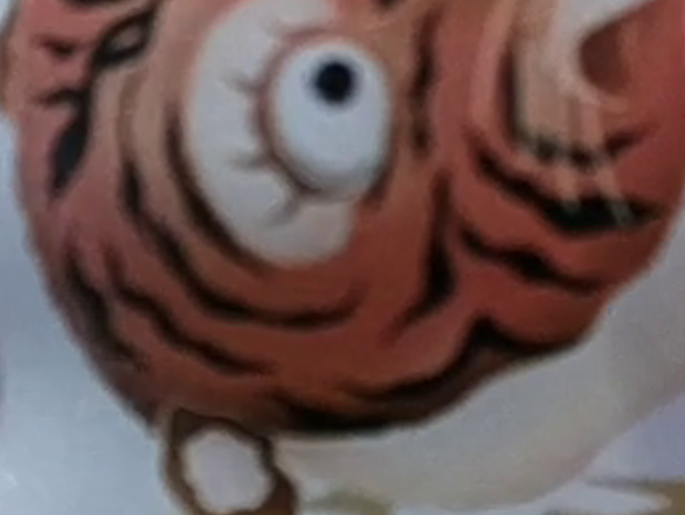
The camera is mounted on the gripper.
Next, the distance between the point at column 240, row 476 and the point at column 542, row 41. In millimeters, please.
About 20 mm.
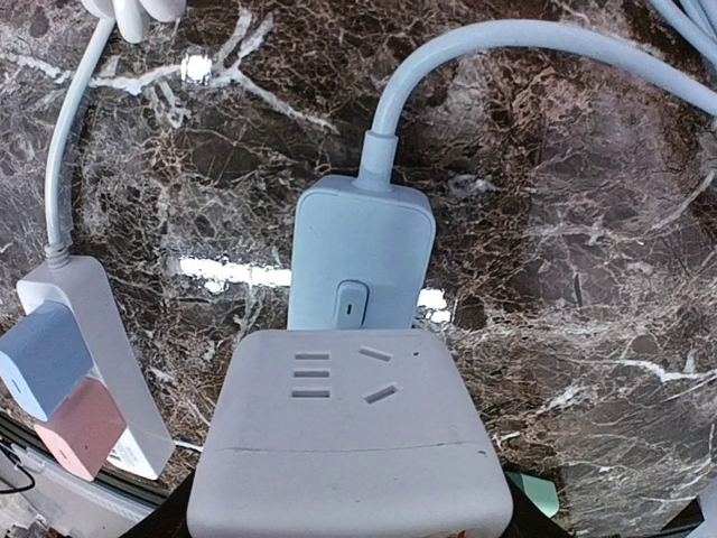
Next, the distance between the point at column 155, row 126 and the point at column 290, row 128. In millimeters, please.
About 60 mm.
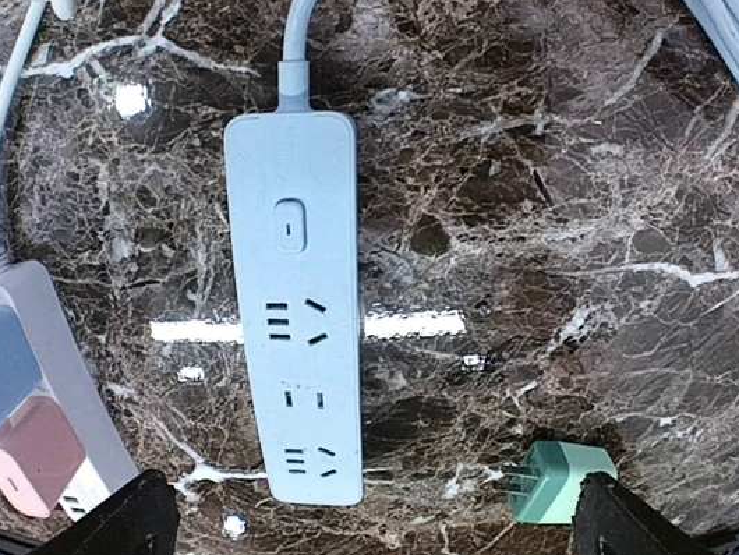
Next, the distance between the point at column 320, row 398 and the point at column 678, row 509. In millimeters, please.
About 261 mm.
